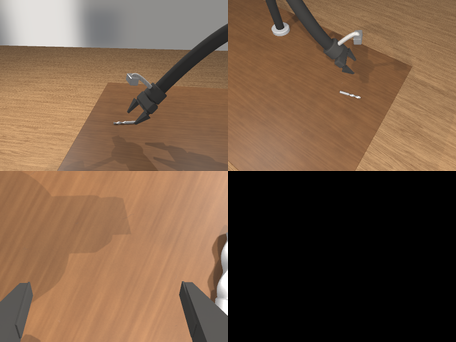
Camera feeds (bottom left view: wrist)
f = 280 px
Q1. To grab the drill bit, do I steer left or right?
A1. right

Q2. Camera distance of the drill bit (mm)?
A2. 199

